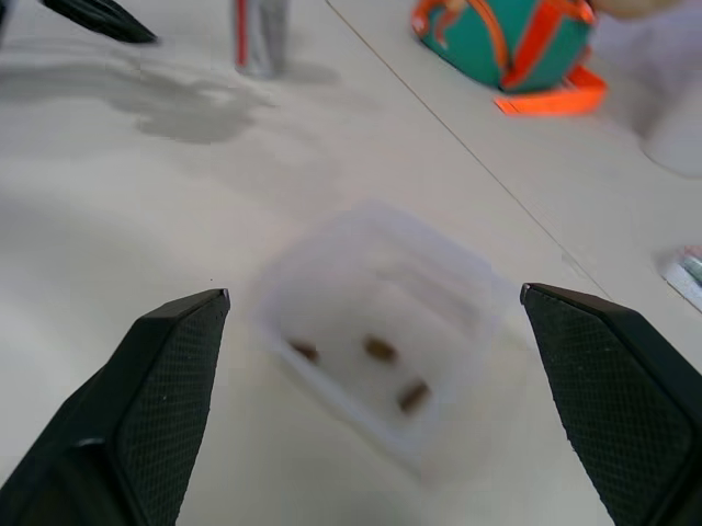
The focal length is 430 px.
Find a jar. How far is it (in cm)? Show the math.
Pixel: (260, 33)
Edges: (234, 39), (285, 39)
Apparent size = 285 - 234 = 51 px
Actual size ≈ 4.9 cm
Distance = focal length · actual size / apparent size = 430 · 4.9 / 51 = 41.3 cm
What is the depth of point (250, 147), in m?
0.351
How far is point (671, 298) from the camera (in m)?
0.303
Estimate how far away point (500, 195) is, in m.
0.360
